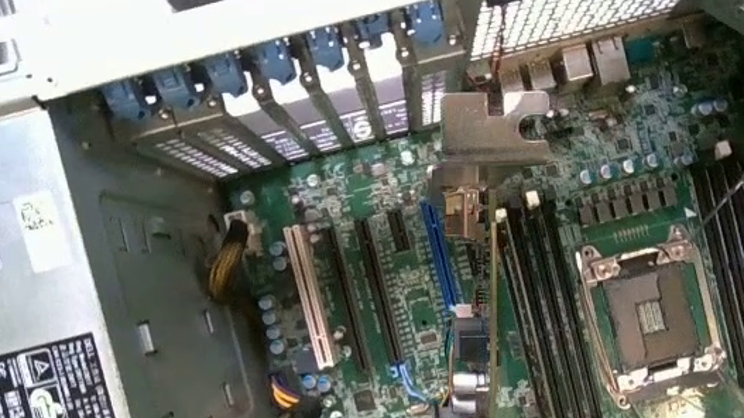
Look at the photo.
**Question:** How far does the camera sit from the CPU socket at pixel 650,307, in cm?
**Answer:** The depth is 33.6 cm.

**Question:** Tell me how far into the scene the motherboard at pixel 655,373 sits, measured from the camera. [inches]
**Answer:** Looks like 13.1 in.

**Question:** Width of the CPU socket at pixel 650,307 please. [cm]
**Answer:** Looks like 7.8 cm.

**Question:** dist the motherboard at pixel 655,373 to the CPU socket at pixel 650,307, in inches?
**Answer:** I get 1.6 in.

